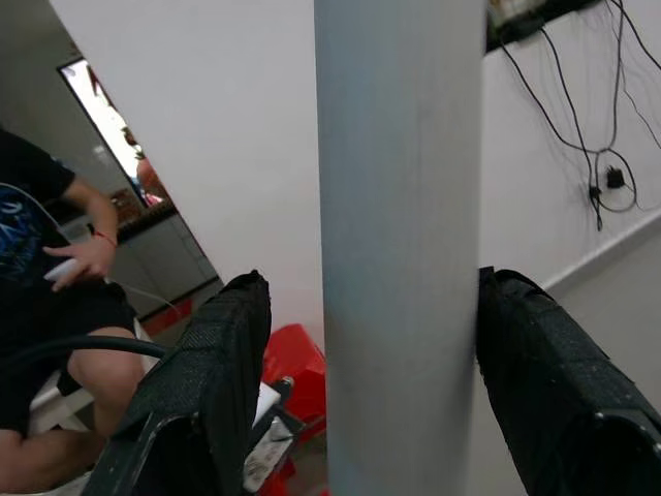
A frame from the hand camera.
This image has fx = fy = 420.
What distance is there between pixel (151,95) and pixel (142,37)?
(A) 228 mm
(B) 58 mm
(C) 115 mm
C
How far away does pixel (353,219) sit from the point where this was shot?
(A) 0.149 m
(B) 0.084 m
B
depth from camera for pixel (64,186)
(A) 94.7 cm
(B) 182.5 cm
A
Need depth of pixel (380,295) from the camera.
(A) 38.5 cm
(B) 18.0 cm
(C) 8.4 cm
C
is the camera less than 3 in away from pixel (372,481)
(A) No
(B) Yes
A
